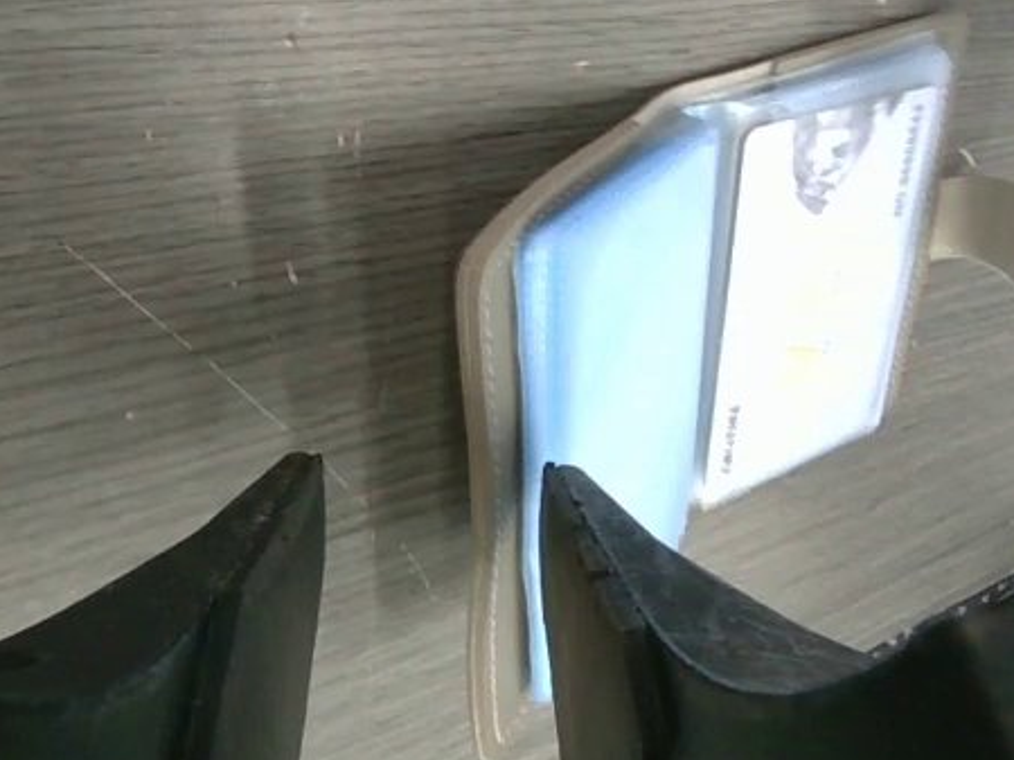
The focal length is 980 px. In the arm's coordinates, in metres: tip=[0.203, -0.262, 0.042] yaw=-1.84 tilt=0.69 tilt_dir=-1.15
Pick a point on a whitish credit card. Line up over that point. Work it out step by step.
Whitish credit card: pixel (819, 298)
Spot straight below the gripper: (341, 402)
Offset right in the image ~ 0.108 m
Offset up in the image ~ 0.001 m
Image right, in the arm's axes = (cos(yaw), sin(yaw)) = (cos(-1.84), sin(-1.84)) = (-0.266, -0.964)
Image up, in the arm's axes = (-sin(yaw), cos(yaw)) = (0.964, -0.266)
Move = offset right * image right + offset up * image up = 0.108 * (-0.266, -0.964) + 0.001 * (0.964, -0.266) = (-0.028, -0.104) m
Target = tip + move = (0.203, -0.262) + (-0.028, -0.104) = (0.175, -0.366) m
Length of the move = sqrt((-0.028)**2 + (-0.104)**2) = 0.108 m
Already lined up (within 0.02 m)? 0.108 >= 0.02, so no
